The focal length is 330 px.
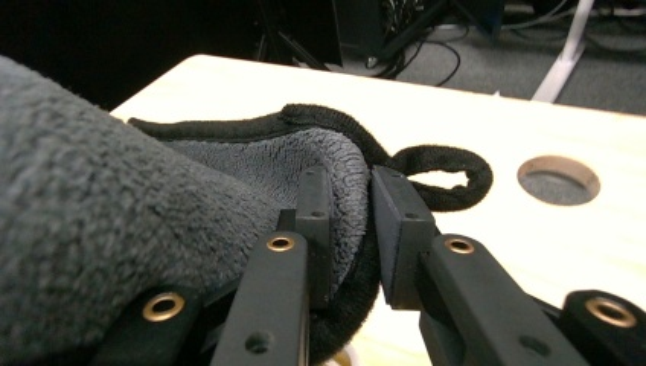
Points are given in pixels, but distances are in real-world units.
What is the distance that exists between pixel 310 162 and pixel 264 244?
0.04 m

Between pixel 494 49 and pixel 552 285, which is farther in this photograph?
pixel 494 49

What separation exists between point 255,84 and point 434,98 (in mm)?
232

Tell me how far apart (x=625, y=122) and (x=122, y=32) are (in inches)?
48.12

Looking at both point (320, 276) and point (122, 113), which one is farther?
point (122, 113)

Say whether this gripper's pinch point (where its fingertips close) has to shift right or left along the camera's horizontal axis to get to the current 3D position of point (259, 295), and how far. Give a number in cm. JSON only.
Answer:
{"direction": "left", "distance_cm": 1.9}

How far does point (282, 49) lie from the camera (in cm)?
137.3

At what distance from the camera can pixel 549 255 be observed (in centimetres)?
19.9

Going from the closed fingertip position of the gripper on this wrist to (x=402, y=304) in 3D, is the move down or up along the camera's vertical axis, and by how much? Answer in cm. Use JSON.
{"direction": "down", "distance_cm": 2.2}

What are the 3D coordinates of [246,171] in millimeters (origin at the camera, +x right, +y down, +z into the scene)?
(-29, -4, 126)

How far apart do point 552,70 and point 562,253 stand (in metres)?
1.30

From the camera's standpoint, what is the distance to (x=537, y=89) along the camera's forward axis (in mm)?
1211

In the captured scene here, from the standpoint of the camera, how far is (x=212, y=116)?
1.336ft

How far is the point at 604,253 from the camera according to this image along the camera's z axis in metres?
0.19

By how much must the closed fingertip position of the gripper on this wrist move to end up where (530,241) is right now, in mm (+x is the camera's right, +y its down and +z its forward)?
(123, 31, 95)

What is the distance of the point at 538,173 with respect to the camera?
0.24 meters

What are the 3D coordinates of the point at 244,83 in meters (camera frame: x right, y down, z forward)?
(-0.105, -0.134, 0.445)

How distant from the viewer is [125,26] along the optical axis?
1.02m

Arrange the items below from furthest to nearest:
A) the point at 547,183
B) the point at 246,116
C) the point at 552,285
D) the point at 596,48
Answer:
the point at 596,48
the point at 246,116
the point at 547,183
the point at 552,285

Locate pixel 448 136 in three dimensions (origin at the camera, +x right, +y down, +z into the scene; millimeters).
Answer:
(109, -40, 286)

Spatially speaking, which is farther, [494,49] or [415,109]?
[494,49]

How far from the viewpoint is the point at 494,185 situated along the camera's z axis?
0.24 m

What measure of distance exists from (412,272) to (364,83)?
1.078 feet

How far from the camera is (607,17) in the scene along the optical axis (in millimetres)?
1365

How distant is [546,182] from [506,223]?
0.156 feet

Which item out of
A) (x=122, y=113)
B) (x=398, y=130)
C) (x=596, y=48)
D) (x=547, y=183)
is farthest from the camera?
(x=596, y=48)

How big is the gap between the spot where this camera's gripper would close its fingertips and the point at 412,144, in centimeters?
19.6
